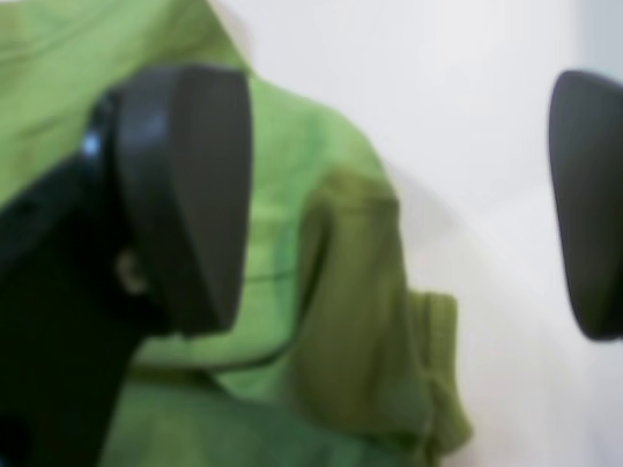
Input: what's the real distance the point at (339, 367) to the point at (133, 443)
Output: 5.1 cm
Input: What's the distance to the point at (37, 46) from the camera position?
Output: 17.4 cm
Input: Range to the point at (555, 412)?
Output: 17.1 cm
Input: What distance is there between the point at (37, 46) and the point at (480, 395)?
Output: 15.0 cm
